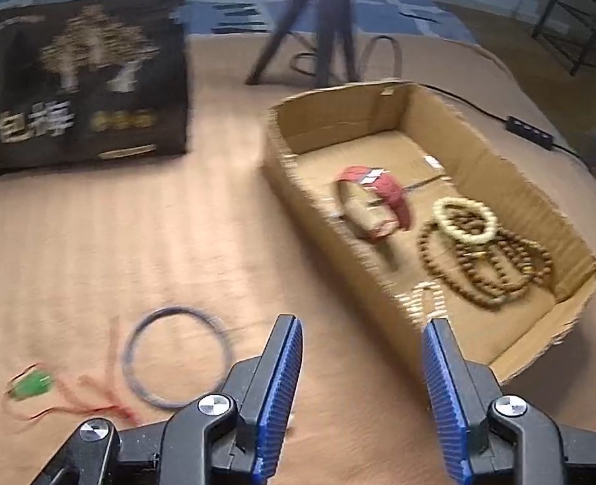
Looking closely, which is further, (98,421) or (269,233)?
(269,233)

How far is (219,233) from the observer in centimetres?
30.3

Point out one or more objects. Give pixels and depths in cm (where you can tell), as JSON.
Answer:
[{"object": "black snack bag", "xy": [68, 112], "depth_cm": 28.4}, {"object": "thin blue ring", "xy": [177, 357]}, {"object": "tan blanket", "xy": [28, 258], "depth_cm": 26.5}]

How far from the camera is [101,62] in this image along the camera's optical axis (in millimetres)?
267

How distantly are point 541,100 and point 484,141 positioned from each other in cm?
118.1

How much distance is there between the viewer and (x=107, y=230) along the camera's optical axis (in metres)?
0.29

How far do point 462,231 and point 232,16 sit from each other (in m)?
0.47

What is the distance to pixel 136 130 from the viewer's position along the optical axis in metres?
0.31

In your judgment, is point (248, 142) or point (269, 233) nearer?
point (269, 233)

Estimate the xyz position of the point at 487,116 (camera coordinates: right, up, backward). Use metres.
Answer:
(0.235, 0.158, -0.455)

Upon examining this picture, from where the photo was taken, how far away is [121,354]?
240 millimetres

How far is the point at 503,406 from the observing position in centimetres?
7.1

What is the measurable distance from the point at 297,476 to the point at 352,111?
0.979ft

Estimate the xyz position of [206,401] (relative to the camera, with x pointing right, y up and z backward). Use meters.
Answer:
(-0.021, -0.034, -0.082)

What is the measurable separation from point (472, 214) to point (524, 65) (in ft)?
4.67

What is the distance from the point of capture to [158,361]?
24.2cm

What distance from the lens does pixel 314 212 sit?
267 millimetres

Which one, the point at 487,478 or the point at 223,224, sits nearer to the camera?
the point at 487,478
